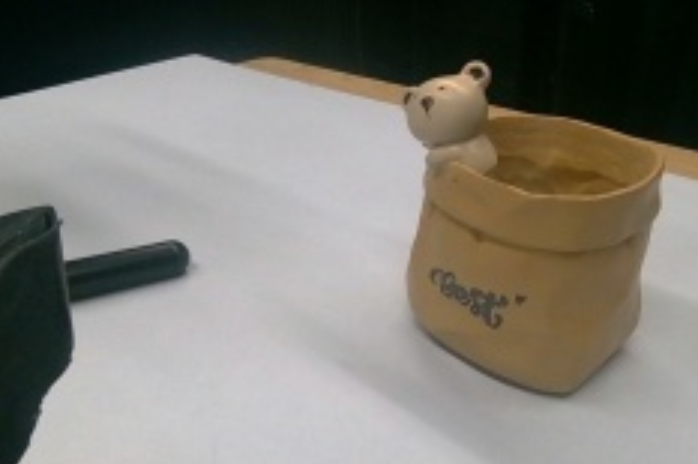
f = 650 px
Width-wise, the tan sack-shaped pot located at (x=531, y=237) comes in at 7.3 centimeters.
Between the tan sack-shaped pot located at (x=531, y=237) and the brush located at (x=118, y=270), the greater distance from the camera belongs to the brush.
